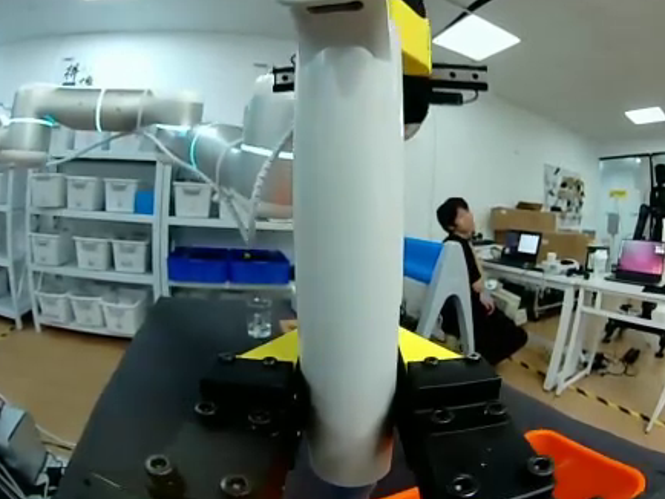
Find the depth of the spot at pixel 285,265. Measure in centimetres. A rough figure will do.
217
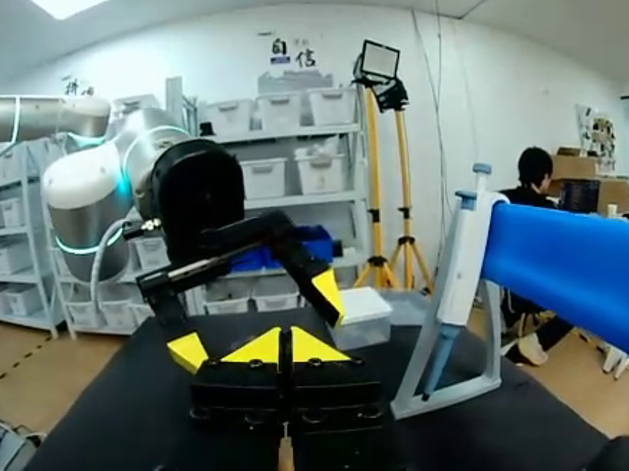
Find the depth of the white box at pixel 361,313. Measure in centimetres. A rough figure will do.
51
